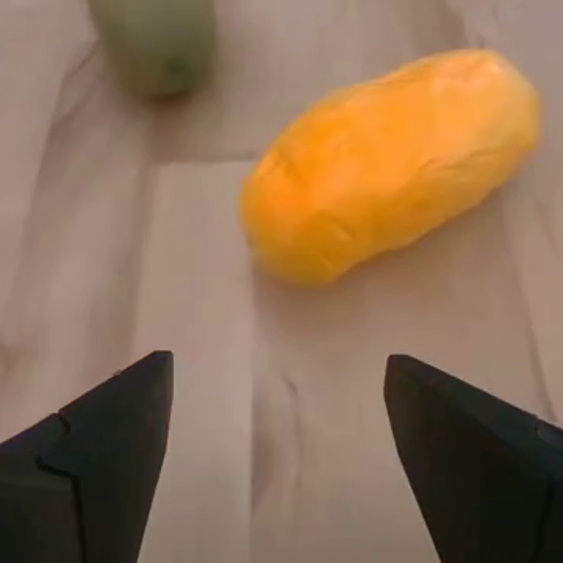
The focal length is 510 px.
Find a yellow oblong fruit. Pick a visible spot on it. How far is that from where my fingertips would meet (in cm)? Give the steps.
Where the fingertips would meet: pixel (291, 371), depth ≈ 10.9 cm
Yellow oblong fruit: pixel (399, 150), depth ≈ 14.4 cm
Ahead = object depth − fingertip depth = 14.4 − 10.9 = 3.5 cm
Right of the fingertips ≈ 3.4 cm
Down from the fingertips ≈ -5.7 cm
Distance = √(ahead² + right² + down²) = √(3.5² + 3.4² + (-5.7)²) = 7.5 cm
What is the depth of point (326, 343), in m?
0.169
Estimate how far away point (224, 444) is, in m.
0.156
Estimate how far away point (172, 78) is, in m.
0.205
